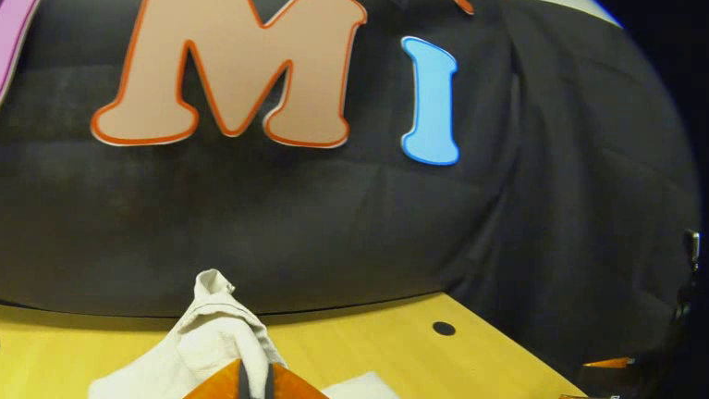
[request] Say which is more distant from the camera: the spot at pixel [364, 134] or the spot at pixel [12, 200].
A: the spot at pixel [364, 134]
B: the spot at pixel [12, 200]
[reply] A: the spot at pixel [364, 134]
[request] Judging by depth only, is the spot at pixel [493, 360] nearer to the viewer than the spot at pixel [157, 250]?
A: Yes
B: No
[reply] B: No
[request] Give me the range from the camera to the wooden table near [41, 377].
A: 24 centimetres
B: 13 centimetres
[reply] B: 13 centimetres
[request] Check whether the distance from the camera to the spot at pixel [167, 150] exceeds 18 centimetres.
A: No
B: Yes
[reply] B: Yes
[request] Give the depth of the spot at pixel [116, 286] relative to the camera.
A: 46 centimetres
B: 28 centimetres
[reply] B: 28 centimetres
